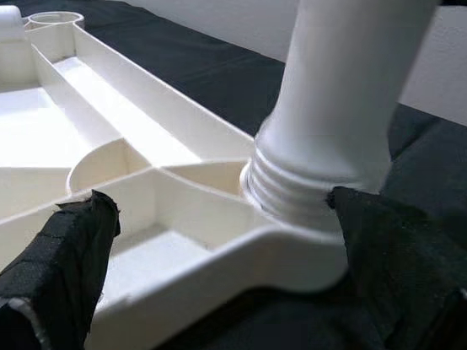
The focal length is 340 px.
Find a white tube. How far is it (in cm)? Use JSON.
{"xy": [362, 24], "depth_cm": 10.3}
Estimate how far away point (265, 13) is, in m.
0.489
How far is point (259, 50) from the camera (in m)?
0.518
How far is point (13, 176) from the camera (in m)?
0.173
